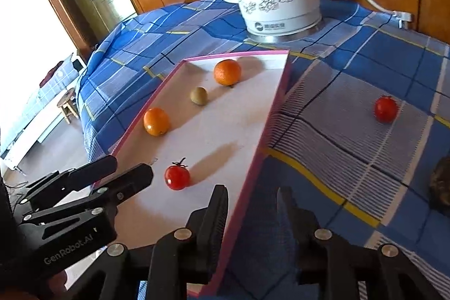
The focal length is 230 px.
[request] Straight-line distance, the red tomato at [176, 177] to the pink-rimmed white tray at [271, 107]? Give it in inches.
[reply] approx. 4.7 inches
[request] what depth is the plug at
Give it in inches.
[reply] approx. 12.5 inches
[request] depth from camera for the pink-rimmed white tray
Give it in inches.
[reply] approx. 8.9 inches
[request] Determine the physical width of the red tomato. Give it in inches.
[reply] approx. 1.0 inches
